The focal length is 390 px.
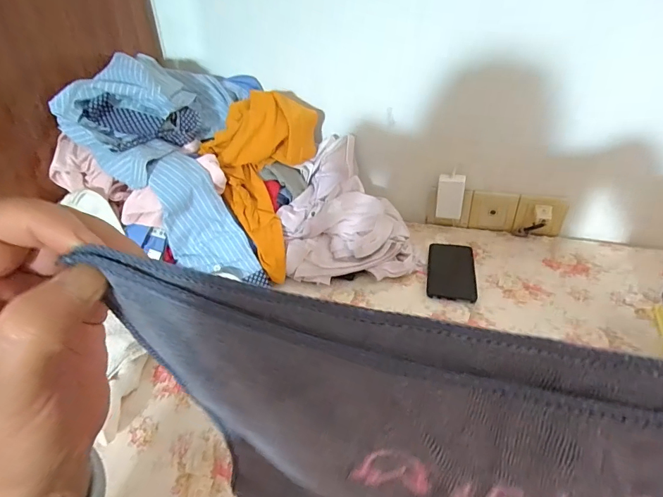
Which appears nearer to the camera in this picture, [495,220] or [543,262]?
[543,262]

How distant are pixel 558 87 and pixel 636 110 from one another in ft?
0.406

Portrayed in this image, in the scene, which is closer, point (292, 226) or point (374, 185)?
point (292, 226)

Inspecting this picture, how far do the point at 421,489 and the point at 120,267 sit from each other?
0.459 ft

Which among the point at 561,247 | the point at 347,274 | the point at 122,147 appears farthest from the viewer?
the point at 561,247

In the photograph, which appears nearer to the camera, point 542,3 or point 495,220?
point 542,3

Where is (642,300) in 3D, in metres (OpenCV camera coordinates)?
(0.480, 0.081, 0.637)

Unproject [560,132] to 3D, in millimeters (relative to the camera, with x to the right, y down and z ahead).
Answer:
(416, -212, 744)

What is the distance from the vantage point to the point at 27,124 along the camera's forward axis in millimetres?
608

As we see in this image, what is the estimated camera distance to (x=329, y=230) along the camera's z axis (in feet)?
2.356

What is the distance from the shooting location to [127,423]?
1.572ft

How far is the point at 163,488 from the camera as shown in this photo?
0.415m

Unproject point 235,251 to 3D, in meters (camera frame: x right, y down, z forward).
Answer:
(-0.164, 0.005, 0.661)

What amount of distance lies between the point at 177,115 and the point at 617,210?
2.674 feet

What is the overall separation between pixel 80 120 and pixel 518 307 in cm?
75.3

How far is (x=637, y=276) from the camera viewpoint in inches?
27.44

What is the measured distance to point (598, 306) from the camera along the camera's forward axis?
637 mm

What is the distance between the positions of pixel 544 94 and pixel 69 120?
31.96 inches

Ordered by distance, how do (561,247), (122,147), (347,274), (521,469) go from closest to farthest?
(521,469) < (122,147) < (347,274) < (561,247)

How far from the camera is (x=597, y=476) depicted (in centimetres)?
13.8

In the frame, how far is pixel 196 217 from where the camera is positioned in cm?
63.8

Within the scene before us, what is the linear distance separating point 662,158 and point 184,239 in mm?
810

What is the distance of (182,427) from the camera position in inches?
18.51
